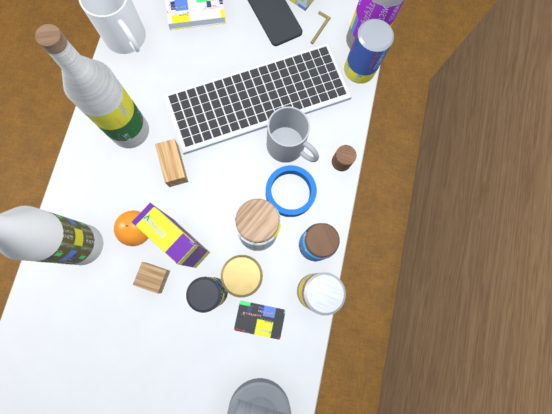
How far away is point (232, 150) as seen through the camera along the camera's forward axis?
0.763 meters

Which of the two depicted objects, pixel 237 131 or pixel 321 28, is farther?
pixel 321 28

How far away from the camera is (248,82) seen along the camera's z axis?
2.539 feet

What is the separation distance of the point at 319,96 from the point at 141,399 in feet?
2.142

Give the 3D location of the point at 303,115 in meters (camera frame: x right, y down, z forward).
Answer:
(0.050, -0.163, 0.687)

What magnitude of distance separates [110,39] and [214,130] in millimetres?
266

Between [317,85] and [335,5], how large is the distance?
20.3 centimetres

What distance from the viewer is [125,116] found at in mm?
650

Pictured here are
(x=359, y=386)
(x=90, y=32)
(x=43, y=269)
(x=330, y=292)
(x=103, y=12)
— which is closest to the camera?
(x=330, y=292)

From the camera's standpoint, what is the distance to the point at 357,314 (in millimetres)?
1327

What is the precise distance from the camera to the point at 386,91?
4.889ft

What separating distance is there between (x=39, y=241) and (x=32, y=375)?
1.008 ft

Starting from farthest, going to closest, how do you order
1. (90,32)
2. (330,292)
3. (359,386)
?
(90,32) > (359,386) > (330,292)

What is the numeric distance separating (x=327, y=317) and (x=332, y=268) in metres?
0.090

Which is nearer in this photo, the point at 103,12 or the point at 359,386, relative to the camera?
the point at 103,12

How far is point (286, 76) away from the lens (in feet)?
2.569

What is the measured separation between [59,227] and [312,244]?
38.7 centimetres

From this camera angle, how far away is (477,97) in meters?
1.069

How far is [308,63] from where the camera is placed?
787mm

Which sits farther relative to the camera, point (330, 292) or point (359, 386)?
point (359, 386)

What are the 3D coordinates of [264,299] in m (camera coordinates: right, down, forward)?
(-0.021, 0.171, 0.712)

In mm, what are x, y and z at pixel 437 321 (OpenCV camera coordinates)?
(421, 298, 1005)

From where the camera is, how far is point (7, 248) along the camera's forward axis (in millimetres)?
500
